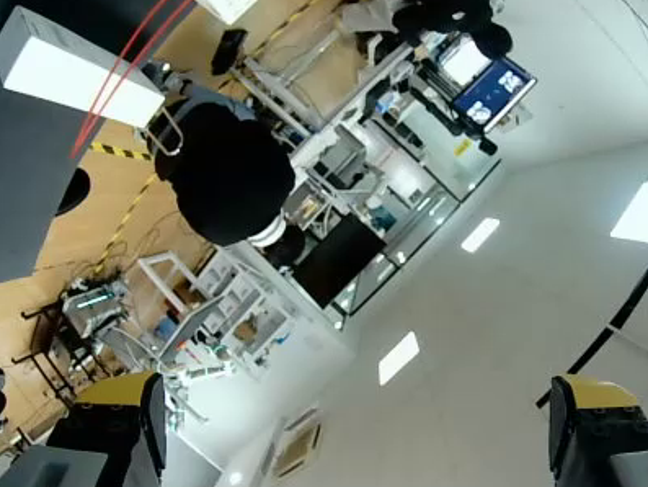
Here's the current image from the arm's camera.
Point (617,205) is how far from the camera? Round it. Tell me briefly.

I'd say 201cm.

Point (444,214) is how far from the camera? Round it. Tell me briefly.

I'd say 610cm.

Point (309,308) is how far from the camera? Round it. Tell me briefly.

I'd say 512cm.

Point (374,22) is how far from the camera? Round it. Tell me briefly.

I'd say 177cm.

